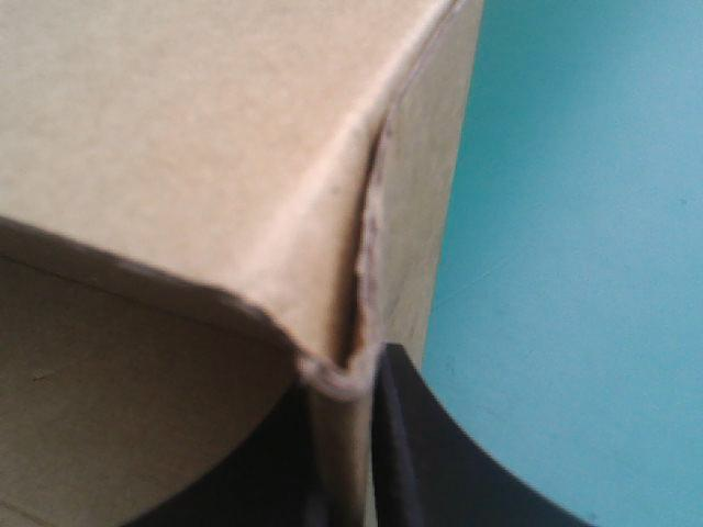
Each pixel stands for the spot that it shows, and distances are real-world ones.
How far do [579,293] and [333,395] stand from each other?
206 millimetres

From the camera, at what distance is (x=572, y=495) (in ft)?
0.695

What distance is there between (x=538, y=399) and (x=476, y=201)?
0.111 meters

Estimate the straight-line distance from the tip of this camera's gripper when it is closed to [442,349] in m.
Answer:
0.137

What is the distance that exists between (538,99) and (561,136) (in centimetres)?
3.4

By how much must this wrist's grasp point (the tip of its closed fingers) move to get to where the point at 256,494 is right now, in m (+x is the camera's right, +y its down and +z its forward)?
(-0.013, -0.002, -0.057)

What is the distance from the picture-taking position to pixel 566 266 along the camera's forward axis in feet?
0.889

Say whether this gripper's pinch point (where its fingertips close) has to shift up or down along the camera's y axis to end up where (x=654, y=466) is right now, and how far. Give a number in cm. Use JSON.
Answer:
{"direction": "down", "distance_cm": 5.8}

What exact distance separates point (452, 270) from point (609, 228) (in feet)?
0.277

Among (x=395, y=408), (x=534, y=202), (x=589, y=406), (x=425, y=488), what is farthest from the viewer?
(x=534, y=202)

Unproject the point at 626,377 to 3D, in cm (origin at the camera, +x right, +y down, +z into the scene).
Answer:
(11.9, 6.0, 23.6)

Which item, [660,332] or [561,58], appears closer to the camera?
[660,332]

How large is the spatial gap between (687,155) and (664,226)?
5.5 centimetres

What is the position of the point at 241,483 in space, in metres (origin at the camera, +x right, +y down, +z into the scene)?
(-0.013, 0.030, 0.068)

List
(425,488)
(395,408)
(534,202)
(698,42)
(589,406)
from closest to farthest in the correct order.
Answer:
(425,488), (395,408), (589,406), (534,202), (698,42)

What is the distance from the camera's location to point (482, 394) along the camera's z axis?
0.780 feet

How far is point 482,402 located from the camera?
9.28 inches

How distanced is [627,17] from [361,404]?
38.3cm

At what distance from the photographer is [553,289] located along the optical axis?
264mm

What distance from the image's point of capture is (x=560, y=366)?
24.2 cm

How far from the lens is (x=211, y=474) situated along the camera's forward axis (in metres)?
0.070

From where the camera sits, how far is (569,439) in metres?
0.224

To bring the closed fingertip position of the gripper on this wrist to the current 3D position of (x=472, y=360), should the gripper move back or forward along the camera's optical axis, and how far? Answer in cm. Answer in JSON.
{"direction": "forward", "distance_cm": 12.5}

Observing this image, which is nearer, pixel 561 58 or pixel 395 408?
pixel 395 408

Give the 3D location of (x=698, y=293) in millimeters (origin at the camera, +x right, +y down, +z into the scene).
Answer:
(162, 26, 256)

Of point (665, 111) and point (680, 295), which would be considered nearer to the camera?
point (680, 295)

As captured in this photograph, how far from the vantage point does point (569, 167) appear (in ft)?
1.009
